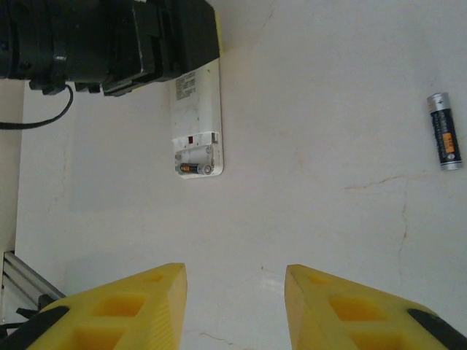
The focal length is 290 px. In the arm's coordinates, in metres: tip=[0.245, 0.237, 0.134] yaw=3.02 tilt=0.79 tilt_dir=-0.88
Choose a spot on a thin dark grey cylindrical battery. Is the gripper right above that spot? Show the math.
Thin dark grey cylindrical battery: at (438, 102)
Where the gripper would land: (343, 232)
Error right in the image ≈ 0.054 m
Error up in the image ≈ 0.077 m
Image right, in the arm's axes = (cos(yaw), sin(yaw)) = (cos(3.02), sin(3.02)) = (-0.993, 0.121)
Image up, in the arm's axes = (-sin(yaw), cos(yaw)) = (-0.121, -0.993)
Move = error right × image right + error up × image up = 0.054 × (-0.993, 0.121) + 0.077 × (-0.121, -0.993) = (-0.063, -0.070) m
Goal = tip + move = (0.245, 0.237) + (-0.063, -0.070) = (0.182, 0.167) m
Distance to move = √((-0.063)² + (-0.070)²) = 0.094 m
Lined up (within 0.02 m)? 0.094 ≥ 0.02, so no
